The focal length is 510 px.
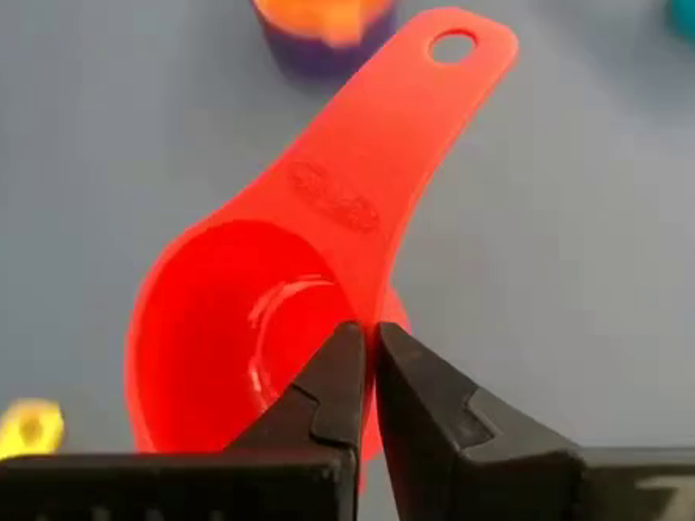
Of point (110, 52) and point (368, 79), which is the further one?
point (110, 52)

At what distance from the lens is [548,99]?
28.1 centimetres

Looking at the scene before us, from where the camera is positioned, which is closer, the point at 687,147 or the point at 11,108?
the point at 687,147

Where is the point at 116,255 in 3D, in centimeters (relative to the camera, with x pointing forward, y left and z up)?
(27.4, 12.5, 0.3)

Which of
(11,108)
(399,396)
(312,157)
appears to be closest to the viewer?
(399,396)

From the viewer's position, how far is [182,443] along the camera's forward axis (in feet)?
0.431

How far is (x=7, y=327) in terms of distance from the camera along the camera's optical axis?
26.7 centimetres

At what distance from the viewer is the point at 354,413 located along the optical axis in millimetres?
68

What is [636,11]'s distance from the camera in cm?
29.3

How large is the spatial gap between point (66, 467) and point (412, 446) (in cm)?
5.4

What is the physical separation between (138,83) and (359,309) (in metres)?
0.268

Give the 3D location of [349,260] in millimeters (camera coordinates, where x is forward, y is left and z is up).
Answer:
(114, 0, 0)

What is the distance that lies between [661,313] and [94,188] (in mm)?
301

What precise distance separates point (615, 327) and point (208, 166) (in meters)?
0.224

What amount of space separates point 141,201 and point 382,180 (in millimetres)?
205

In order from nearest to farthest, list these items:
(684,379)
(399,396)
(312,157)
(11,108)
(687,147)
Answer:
1. (399,396)
2. (312,157)
3. (684,379)
4. (687,147)
5. (11,108)

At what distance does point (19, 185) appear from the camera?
0.965ft

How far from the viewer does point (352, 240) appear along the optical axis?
0.116 metres

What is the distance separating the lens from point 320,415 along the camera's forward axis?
0.067 m

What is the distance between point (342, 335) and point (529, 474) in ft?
0.184

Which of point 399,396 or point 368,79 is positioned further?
point 368,79

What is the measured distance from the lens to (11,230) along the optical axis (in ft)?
0.935

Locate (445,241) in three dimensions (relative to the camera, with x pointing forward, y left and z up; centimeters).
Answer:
(26.1, -4.9, 0.9)
